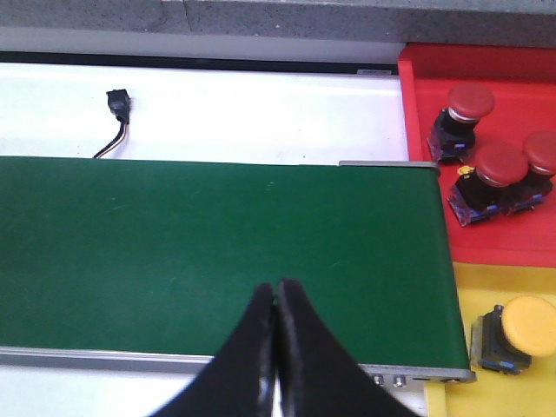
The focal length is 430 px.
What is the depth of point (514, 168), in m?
0.321
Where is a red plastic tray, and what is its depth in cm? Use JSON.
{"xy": [519, 74], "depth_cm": 45.4}
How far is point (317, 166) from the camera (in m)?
0.337
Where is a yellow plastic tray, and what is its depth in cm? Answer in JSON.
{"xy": [499, 394], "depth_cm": 31.1}
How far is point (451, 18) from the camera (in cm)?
39.8
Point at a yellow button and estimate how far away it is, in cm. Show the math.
Pixel: (527, 316)
Edges: (528, 295), (528, 354)
Span in the image = 354 - 295 = 59 px
Real span ≈ 3.5 cm
Distance from the camera = focal length * real span / span in the image = 430 * 3.5 / 59 = 25.5 cm
